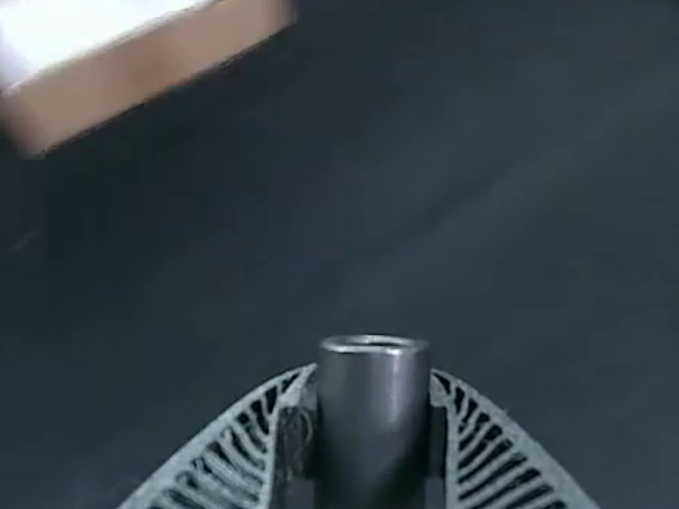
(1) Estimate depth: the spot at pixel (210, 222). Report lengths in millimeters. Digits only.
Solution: 422
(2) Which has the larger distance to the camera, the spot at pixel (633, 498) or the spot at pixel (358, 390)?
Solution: spot at pixel (633, 498)
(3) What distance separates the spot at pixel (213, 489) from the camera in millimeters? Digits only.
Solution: 99
